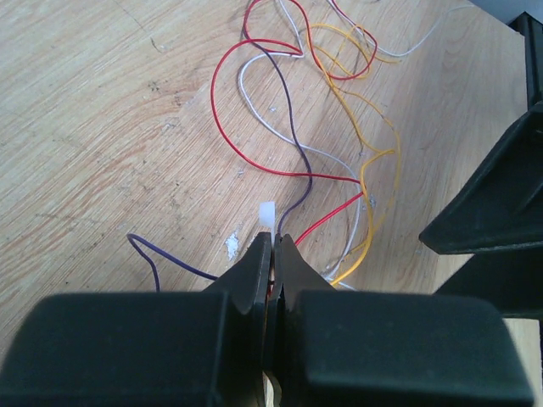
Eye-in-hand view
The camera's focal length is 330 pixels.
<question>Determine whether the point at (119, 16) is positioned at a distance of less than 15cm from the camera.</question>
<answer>No</answer>
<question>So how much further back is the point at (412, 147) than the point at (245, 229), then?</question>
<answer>9.2cm</answer>
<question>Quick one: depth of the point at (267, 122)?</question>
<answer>26.2cm</answer>
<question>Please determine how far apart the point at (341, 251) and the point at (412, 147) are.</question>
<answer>14.1cm</answer>
